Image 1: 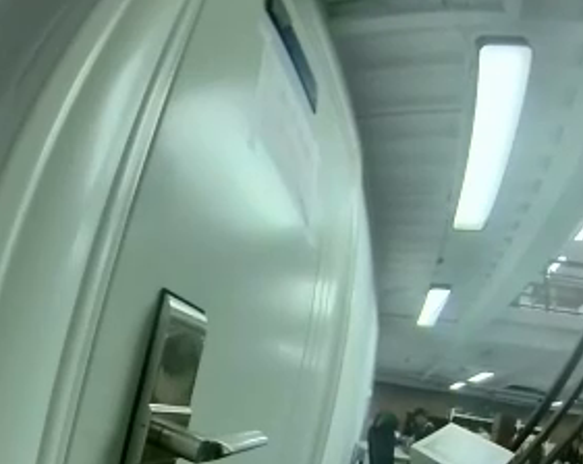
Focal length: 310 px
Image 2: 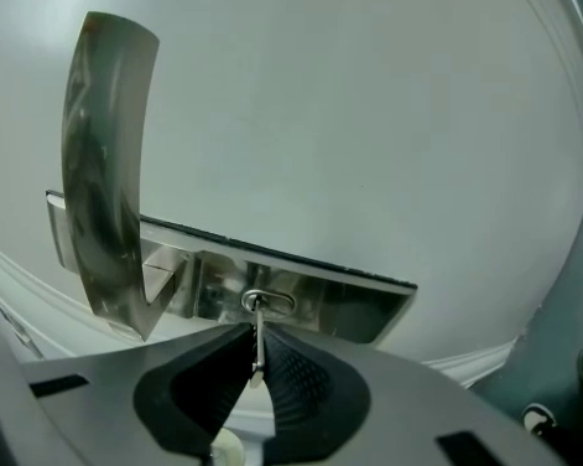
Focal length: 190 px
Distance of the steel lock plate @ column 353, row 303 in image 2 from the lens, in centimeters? 14
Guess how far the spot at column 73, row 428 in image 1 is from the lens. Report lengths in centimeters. 14
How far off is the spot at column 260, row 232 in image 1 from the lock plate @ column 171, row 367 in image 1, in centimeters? 26
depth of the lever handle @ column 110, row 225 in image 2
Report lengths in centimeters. 5
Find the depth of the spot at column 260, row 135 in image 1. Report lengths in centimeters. 49
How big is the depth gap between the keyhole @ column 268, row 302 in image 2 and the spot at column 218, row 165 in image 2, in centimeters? 3
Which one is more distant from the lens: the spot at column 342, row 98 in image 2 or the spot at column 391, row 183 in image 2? spot at column 391, row 183 in image 2
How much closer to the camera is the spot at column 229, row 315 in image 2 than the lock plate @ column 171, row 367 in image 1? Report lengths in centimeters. 11
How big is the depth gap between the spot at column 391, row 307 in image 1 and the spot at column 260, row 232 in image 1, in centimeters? 310
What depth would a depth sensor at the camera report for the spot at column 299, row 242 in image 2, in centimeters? 12
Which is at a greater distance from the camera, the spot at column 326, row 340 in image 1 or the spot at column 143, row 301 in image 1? spot at column 326, row 340 in image 1
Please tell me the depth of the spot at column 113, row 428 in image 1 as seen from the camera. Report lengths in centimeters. 18
